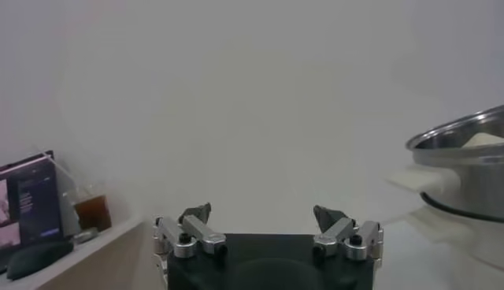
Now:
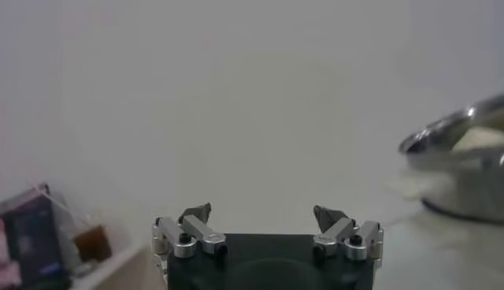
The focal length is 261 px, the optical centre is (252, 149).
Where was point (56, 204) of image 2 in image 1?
[60, 171]
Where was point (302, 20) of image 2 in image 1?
[322, 12]
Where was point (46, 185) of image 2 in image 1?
[50, 151]
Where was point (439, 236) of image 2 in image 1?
[438, 230]
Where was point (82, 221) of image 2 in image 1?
[85, 189]
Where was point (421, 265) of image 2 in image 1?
[414, 262]
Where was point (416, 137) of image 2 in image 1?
[423, 136]
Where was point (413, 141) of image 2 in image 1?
[420, 140]
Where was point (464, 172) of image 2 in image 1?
[470, 169]
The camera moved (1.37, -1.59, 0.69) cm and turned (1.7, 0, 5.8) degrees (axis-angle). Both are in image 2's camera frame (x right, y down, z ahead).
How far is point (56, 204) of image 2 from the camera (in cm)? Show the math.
Match in image 1: (60, 171)
Lens distortion: small
Without the rotation = (60, 171) rotated by (-1.7, 0, -5.8) degrees = (63, 198)
Disparity in x = 63 - 56 = 7 px, too small to triangulate
Depth ≈ 71.9 cm
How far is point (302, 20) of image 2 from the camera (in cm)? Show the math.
Match in image 1: (322, 12)
Lens distortion: small
Without the rotation = (322, 12) rotated by (-1.7, 0, -5.8) degrees = (307, 15)
Disparity in x = 307 - 302 = 5 px, too small to triangulate
Depth ≈ 62.1 cm
